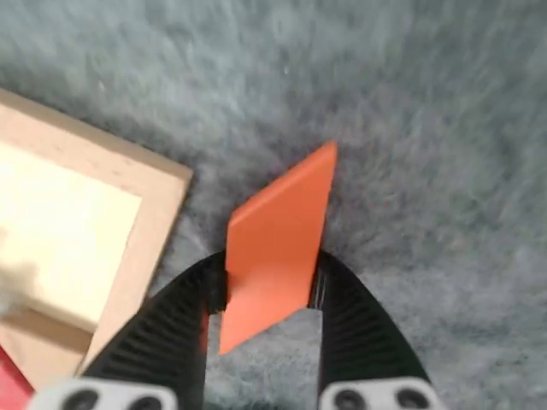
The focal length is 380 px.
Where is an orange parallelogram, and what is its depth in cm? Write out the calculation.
Pixel: (274, 230)
Edge pixels: (227, 238), (316, 255)
Apparent span = √((316 − 227)² + (255 − 238)²) = 91 px
True span ≈ 2.5 cm
Distance = focal length × true span / apparent span = 380 × 2.5 / 91 = 10.4 cm
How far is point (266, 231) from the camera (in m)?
0.10
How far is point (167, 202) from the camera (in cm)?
10.1
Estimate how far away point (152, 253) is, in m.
0.11
